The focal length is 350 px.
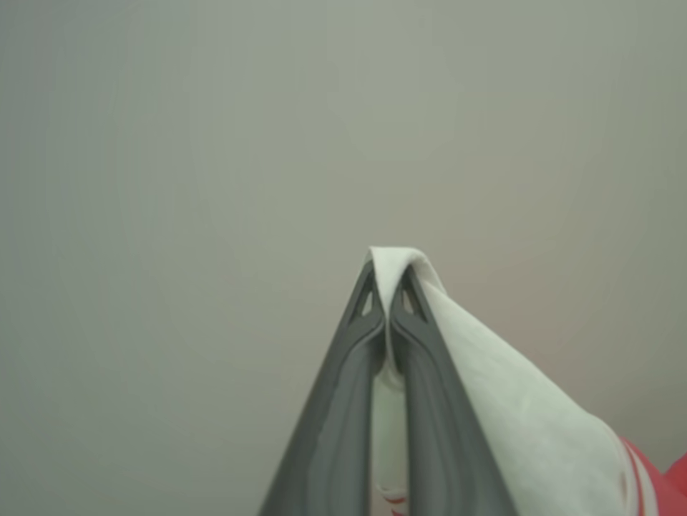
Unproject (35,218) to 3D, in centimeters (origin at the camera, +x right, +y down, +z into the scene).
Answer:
(-25.3, -3.2, 29.6)

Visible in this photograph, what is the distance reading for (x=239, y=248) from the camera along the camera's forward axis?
0.311 metres

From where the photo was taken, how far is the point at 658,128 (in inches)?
14.13

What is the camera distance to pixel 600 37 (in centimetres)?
34.7

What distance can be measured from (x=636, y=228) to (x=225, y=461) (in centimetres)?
48.4

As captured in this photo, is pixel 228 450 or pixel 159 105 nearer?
pixel 159 105

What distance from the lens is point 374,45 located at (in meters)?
0.295

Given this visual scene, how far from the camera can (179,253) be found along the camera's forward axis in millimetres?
308

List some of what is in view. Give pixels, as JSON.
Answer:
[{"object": "garment", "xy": [544, 423]}]

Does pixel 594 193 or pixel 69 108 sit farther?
pixel 594 193

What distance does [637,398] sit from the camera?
0.410 meters

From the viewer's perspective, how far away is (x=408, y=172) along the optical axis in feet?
1.021

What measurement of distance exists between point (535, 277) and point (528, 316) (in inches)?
1.57

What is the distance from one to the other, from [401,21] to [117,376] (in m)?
0.401

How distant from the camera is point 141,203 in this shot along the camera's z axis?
0.984ft

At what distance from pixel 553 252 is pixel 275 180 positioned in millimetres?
276

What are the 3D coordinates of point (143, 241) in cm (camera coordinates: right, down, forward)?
(-16.8, -1.4, 30.5)

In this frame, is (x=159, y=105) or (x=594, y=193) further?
(x=594, y=193)
